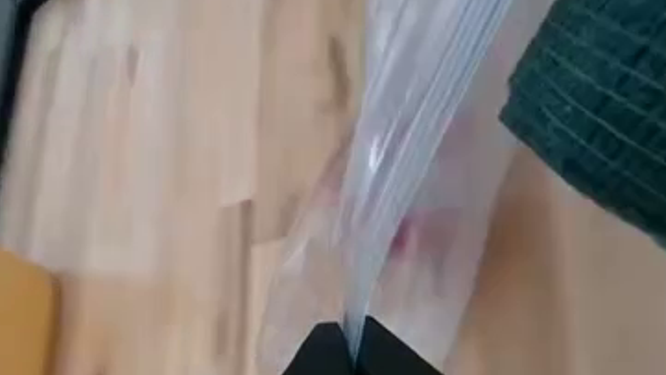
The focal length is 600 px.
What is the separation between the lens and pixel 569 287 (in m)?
0.249

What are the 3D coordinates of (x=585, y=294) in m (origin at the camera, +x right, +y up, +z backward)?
(0.100, -0.043, -0.244)

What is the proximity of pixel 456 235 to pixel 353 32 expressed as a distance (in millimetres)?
157

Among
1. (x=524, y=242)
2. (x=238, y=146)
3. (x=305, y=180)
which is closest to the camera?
(x=524, y=242)

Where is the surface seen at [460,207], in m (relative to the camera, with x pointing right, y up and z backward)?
(0.057, -0.010, -0.278)

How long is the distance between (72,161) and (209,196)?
8.00 inches

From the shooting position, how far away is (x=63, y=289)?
1.545 feet

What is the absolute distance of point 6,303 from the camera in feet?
1.382

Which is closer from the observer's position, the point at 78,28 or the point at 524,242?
the point at 524,242

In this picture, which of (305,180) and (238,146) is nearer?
(305,180)

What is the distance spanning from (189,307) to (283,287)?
0.081m

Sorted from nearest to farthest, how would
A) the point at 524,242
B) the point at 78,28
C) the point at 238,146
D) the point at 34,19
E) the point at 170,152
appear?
the point at 524,242 < the point at 238,146 < the point at 170,152 < the point at 78,28 < the point at 34,19

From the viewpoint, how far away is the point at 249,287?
13.81 inches

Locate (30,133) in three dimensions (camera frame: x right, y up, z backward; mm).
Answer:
(-315, 56, -604)

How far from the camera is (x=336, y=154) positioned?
34.7cm

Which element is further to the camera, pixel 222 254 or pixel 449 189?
pixel 222 254

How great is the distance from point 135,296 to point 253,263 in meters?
0.113

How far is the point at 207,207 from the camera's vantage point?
0.398m

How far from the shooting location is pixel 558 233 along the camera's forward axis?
0.851 ft

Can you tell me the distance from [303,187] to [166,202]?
0.126 meters

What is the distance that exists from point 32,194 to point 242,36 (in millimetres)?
280

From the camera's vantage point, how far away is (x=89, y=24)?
598 millimetres

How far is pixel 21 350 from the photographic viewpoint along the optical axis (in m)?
0.423
